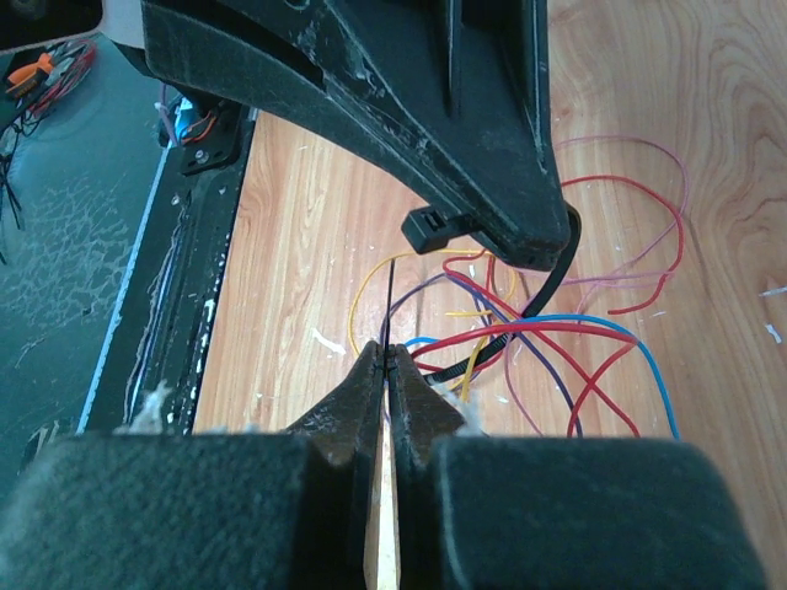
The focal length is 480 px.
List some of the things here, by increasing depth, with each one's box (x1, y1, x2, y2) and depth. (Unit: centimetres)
- pink wire: [555, 134, 690, 313]; 25.9 cm
- orange-handled tool: [6, 53, 55, 100]; 76.5 cm

